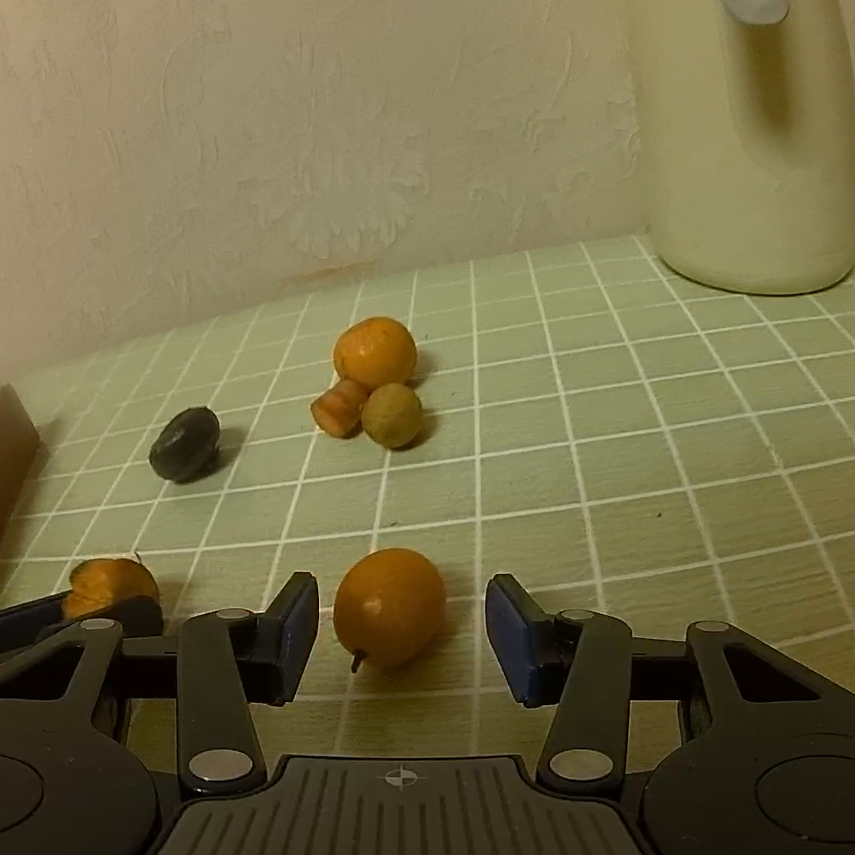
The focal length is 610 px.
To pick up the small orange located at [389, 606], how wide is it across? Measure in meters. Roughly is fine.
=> I'd say 0.03 meters.
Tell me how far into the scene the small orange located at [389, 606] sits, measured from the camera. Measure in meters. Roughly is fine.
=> Estimated at 0.16 meters.
